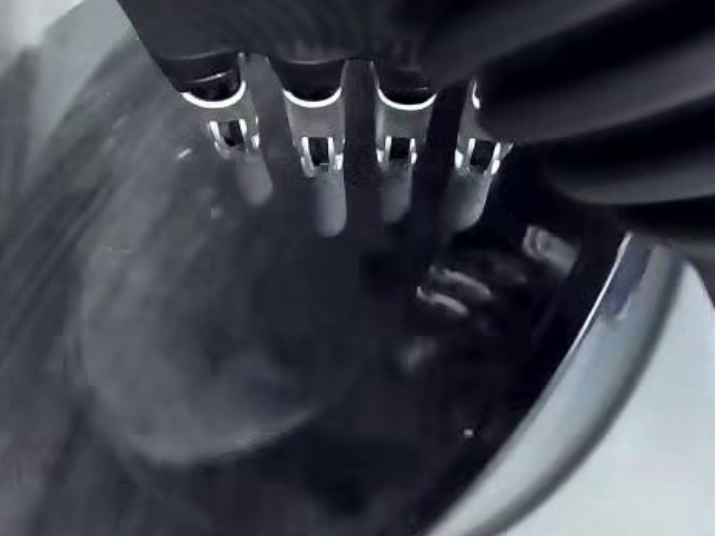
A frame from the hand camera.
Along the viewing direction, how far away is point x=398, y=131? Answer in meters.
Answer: 0.124 meters
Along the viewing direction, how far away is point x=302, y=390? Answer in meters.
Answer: 0.209 meters
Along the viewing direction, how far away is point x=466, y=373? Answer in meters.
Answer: 0.150 meters
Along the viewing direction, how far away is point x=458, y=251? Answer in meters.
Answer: 0.135 meters
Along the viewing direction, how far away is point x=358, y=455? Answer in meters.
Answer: 0.176 meters
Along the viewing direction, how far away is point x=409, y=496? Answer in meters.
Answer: 0.153 meters
